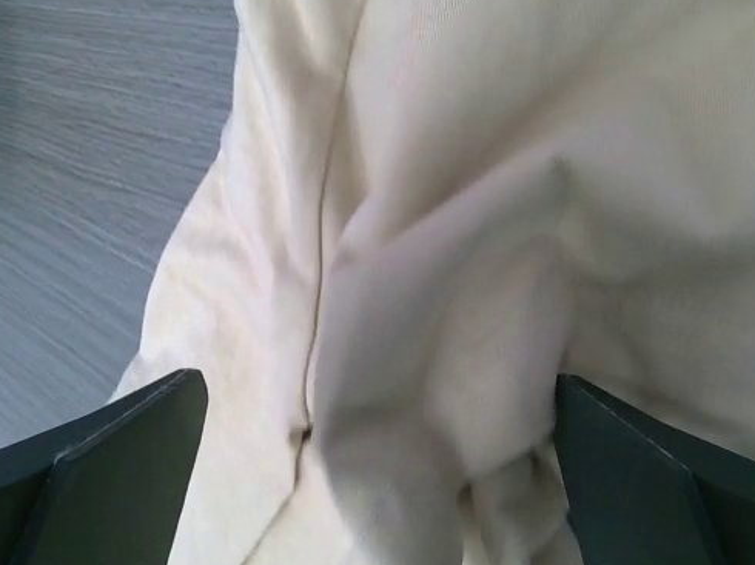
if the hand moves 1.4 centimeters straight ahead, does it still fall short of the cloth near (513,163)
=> Yes
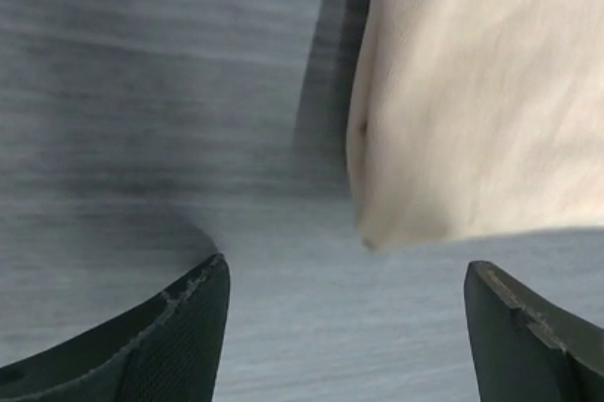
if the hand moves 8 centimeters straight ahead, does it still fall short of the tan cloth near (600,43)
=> No
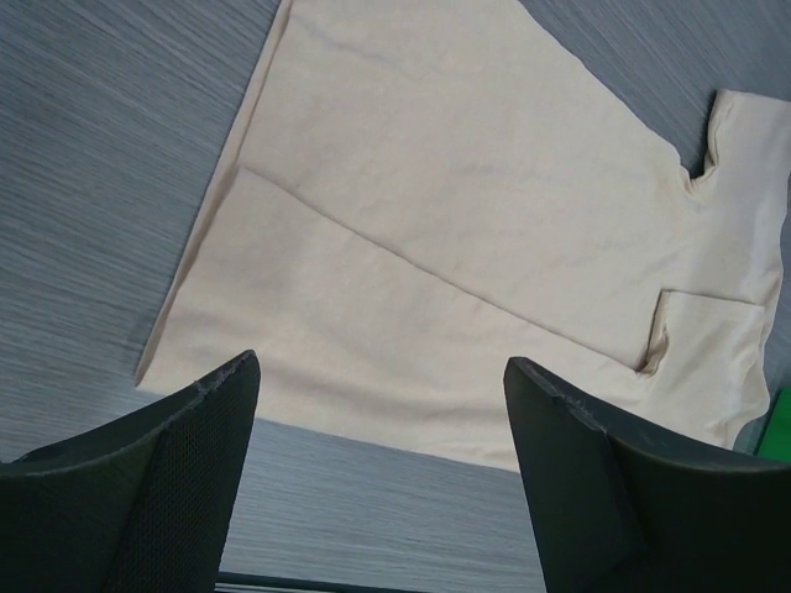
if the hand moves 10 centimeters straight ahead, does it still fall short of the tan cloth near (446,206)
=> Yes
